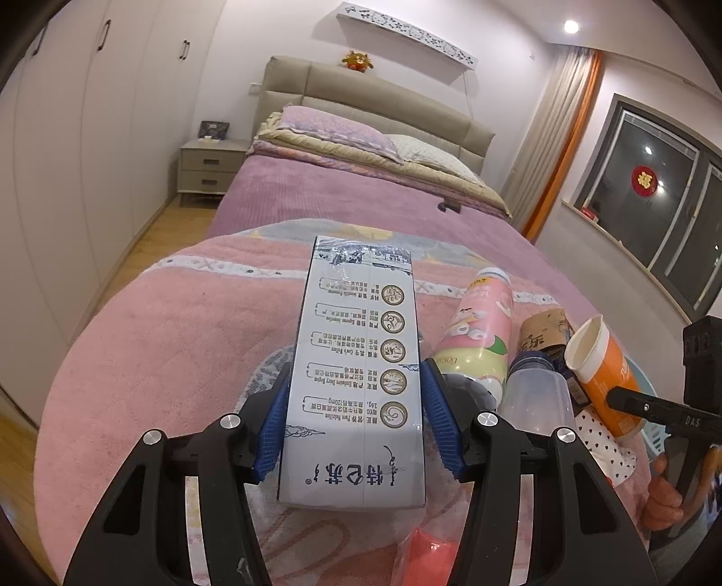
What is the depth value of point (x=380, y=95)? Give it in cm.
Roughly 157.0 centimeters from the viewpoint.
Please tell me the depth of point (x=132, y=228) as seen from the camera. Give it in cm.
Point (x=132, y=228) sits about 106.4 centimeters away.
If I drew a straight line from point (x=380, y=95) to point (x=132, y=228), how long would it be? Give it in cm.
approx 178.5 centimeters
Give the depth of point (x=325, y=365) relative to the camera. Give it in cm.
Depth: 10.7 centimeters.
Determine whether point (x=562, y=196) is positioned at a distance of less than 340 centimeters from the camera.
yep
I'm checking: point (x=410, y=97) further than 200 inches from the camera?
nope
